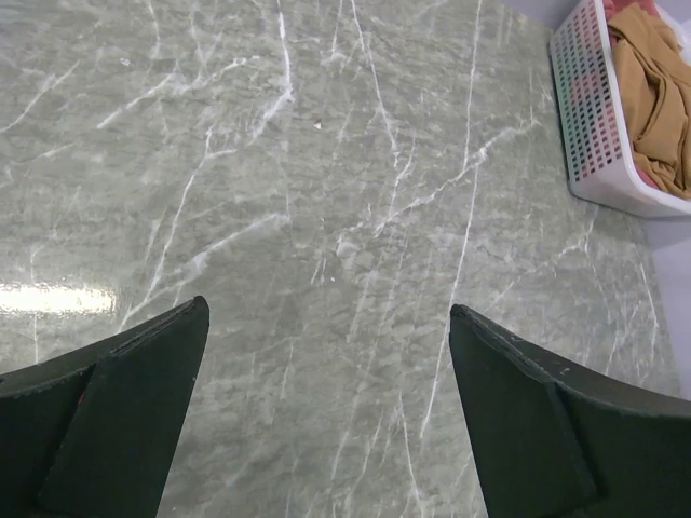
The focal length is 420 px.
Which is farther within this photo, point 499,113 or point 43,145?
point 499,113

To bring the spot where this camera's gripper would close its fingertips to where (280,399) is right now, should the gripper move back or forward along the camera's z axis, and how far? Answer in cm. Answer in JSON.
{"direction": "forward", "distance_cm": 20.1}

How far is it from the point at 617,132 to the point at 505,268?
226mm

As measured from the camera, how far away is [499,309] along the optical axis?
0.492 meters

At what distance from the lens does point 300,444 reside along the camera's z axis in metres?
0.349

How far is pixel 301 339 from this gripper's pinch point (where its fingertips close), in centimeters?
22.9

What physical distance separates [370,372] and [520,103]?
458 millimetres

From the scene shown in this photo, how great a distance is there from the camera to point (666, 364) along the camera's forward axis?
2.086 feet

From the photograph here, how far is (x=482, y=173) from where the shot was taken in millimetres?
531

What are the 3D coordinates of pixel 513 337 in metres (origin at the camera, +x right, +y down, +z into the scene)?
(0.045, 0.020, 0.111)

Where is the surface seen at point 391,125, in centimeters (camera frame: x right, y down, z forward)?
(5.3, -15.4, 47.6)

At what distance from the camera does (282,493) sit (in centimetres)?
33.4

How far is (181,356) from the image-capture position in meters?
0.127

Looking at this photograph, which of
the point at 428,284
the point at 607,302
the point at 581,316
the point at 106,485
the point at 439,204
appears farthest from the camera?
the point at 607,302

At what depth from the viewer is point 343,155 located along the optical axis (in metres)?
0.435

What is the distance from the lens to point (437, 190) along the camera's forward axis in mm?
487

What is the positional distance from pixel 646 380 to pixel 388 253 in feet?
1.512

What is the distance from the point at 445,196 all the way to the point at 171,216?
30.0 centimetres

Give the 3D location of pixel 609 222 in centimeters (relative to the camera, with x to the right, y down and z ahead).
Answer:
(41.1, -6.0, 64.9)

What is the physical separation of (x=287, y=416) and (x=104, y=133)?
271 millimetres

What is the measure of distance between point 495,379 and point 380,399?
0.306 meters

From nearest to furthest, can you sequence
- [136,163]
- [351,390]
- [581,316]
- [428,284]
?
1. [136,163]
2. [351,390]
3. [428,284]
4. [581,316]

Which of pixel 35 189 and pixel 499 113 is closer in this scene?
pixel 35 189

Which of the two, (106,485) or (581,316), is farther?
(581,316)

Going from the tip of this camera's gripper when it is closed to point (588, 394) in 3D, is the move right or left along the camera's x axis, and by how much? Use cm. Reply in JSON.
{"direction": "right", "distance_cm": 4.9}

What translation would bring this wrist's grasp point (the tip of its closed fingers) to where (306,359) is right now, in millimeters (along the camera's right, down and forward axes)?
(-27, 68, 218)

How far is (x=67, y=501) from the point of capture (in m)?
0.078
